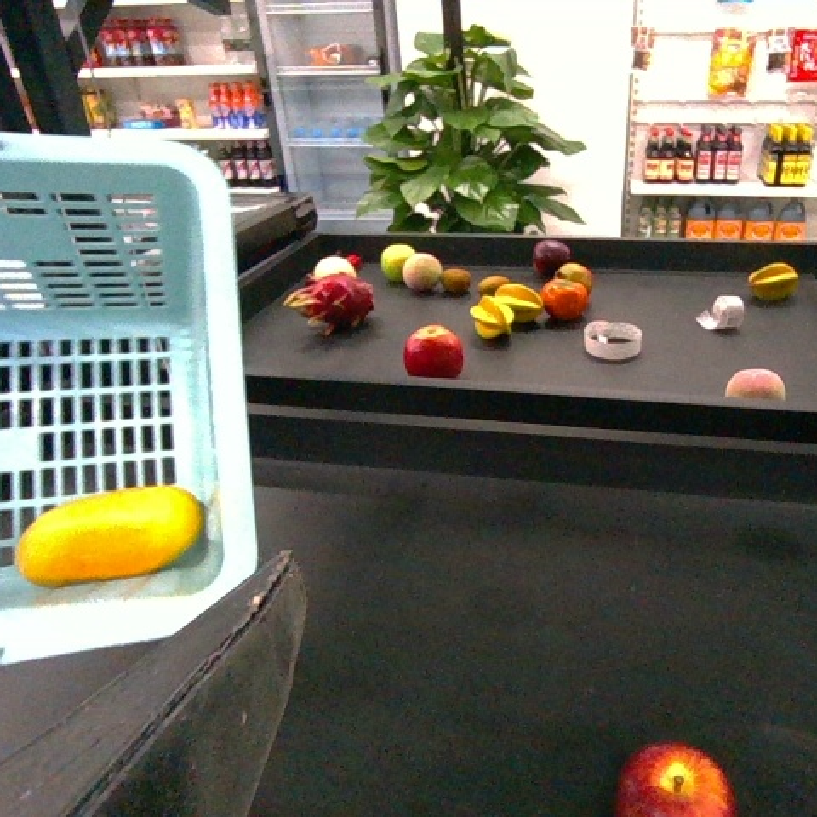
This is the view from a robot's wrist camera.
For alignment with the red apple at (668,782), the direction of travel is right.
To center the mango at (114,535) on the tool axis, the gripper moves 27.1 centimetres to the left and 22.0 centimetres down.
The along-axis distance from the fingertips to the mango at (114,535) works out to 26.8 centimetres.
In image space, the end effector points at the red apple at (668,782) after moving down.
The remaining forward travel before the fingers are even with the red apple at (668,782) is 19.6 centimetres.
